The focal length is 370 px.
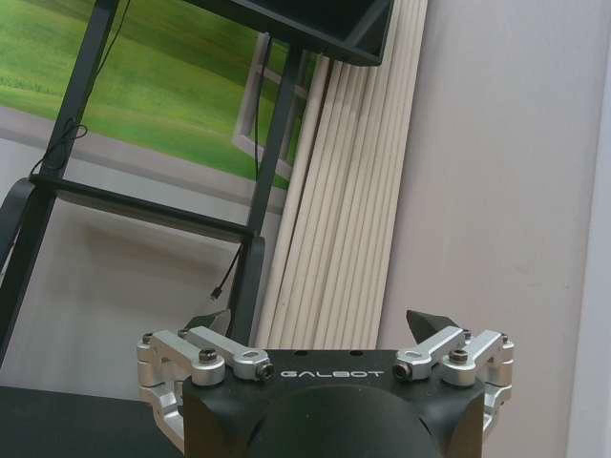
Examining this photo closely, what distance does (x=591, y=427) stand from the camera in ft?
1.95

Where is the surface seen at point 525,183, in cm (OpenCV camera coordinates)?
(50.5, -11.0, 83.4)

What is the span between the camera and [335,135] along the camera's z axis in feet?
3.79

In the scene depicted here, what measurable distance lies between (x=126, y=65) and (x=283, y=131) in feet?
1.63

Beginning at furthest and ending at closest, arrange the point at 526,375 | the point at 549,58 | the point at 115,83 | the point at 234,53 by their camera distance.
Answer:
the point at 234,53, the point at 115,83, the point at 549,58, the point at 526,375

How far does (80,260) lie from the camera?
1019 mm

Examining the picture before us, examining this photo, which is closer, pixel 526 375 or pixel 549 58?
pixel 526 375

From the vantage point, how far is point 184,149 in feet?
3.71

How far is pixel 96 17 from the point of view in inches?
37.28

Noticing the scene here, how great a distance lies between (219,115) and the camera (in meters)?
1.17

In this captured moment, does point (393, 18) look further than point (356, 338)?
Yes

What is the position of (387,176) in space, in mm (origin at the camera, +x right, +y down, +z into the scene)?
(277, -179, 1204)

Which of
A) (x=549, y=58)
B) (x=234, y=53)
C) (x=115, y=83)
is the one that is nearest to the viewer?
(x=549, y=58)

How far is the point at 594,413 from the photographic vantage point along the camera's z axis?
595mm

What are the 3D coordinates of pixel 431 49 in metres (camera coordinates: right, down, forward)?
(0.460, -0.645, 1.302)

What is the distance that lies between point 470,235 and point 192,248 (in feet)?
2.55

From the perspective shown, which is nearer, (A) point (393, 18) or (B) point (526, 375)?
(B) point (526, 375)

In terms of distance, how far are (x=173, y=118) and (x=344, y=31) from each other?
0.56 metres

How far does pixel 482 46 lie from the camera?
107.1cm

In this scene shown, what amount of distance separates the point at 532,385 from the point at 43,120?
132.1cm

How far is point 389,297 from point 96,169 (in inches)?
37.21

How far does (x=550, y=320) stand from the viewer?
711mm

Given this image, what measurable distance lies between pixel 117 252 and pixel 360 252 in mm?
705
